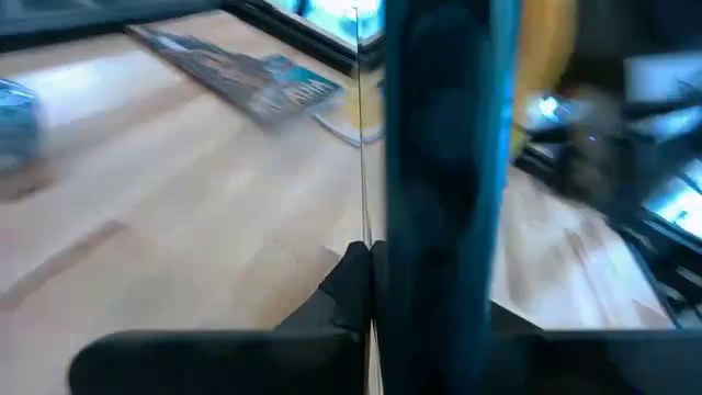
Comparing the surface at column 346, row 222 and the tablet @ column 445, row 165, the more distant object is the surface at column 346, row 222.
Comparing the surface at column 163, row 21 and the surface at column 22, row 59, the more distant object is the surface at column 163, row 21.
Comparing the surface at column 272, row 223 and the surface at column 656, row 325, the more distant object is the surface at column 656, row 325.
Comparing the surface at column 172, row 77 and the surface at column 61, row 180, the more distant object is the surface at column 172, row 77.
The direct distance between the tablet @ column 445, row 165 and the surface at column 163, row 21 works out to 0.521 metres.
